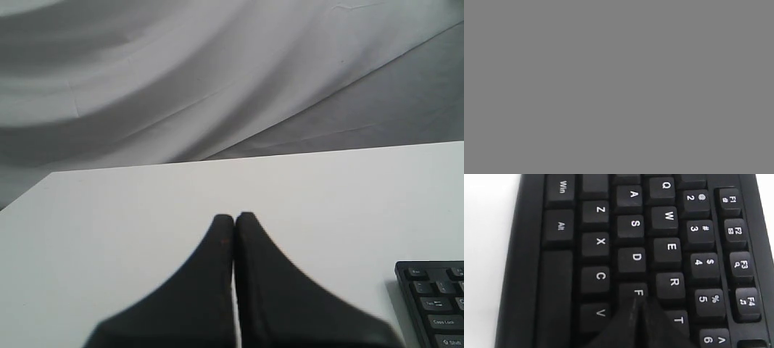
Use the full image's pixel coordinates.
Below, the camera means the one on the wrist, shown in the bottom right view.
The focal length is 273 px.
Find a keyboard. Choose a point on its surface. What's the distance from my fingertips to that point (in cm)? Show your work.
Where the fingertips would meet: pixel (639, 331), depth: about 12.0 cm
Keyboard: pixel (598, 216), depth: about 15.1 cm
Forward = object depth - fingertip depth = 15.1 - 12.0 = 3.1 cm
Right of the fingertips: about -2.2 cm
Down from the fingertips: about -5.5 cm
Straight-line distance = sqrt(forward^2 + right^2 + down^2) = sqrt(3.1^2 + (-2.2)^2 + (-5.5)^2) = 6.7 cm
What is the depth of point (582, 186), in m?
0.157
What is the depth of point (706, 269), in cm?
14.2
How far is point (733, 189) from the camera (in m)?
0.157
